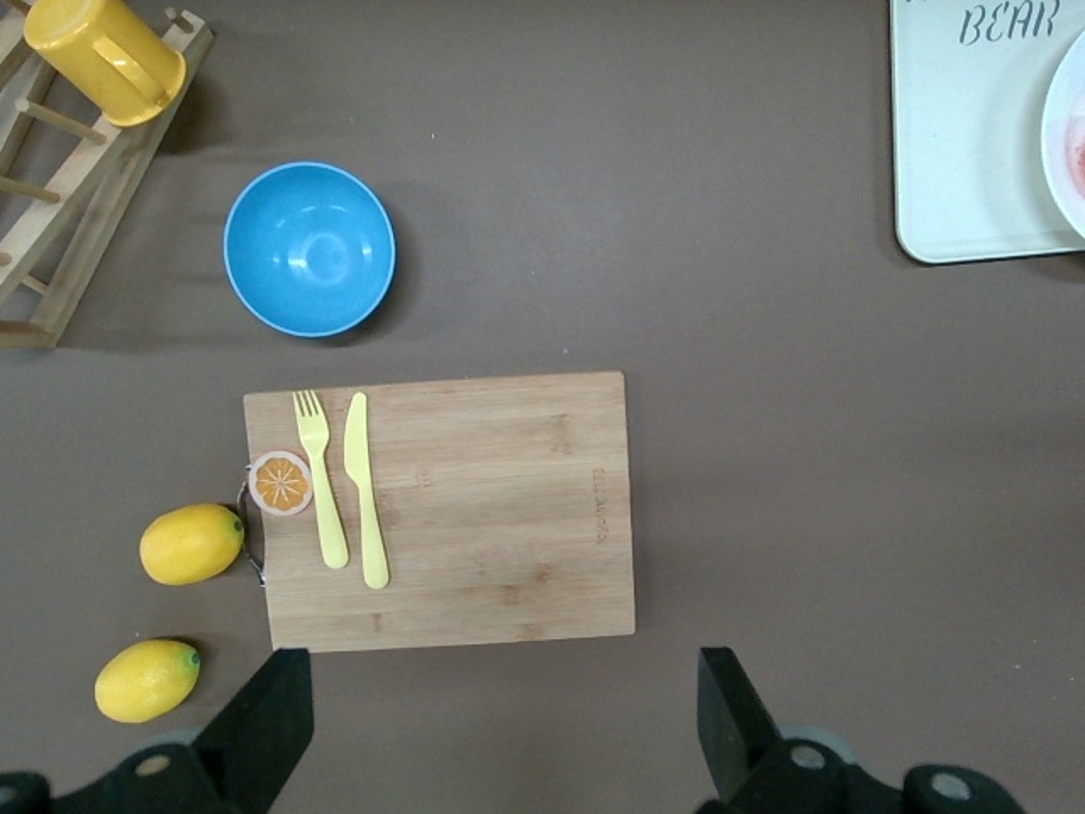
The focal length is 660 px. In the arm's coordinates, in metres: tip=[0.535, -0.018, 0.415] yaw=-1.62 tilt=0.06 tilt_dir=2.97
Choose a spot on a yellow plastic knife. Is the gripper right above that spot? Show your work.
Yellow plastic knife: pixel (356, 441)
Going straight down, the gripper lands at: (539, 419)
Gap right in the picture ≈ -0.157 m
Gap up in the picture ≈ -0.016 m
Picture right, in the arm's axes = (cos(yaw), sin(yaw)) = (cos(-1.62), sin(-1.62)) = (-0.049, -0.999)
Picture up, in the arm's axes = (-sin(yaw), cos(yaw)) = (0.999, -0.049)
Move = gap right · picture right + gap up · picture up = -0.157 · (-0.049, -0.999) + (-0.016) · (0.999, -0.049) = (-0.008, 0.158) m
Goal = tip + move = (0.535, -0.018) + (-0.008, 0.158) = (0.527, 0.140) m
Distance to move = √((-0.008)² + 0.158²) = 0.158 m
Lined up (within 0.02 m)? 0.158 ≥ 0.02, so no
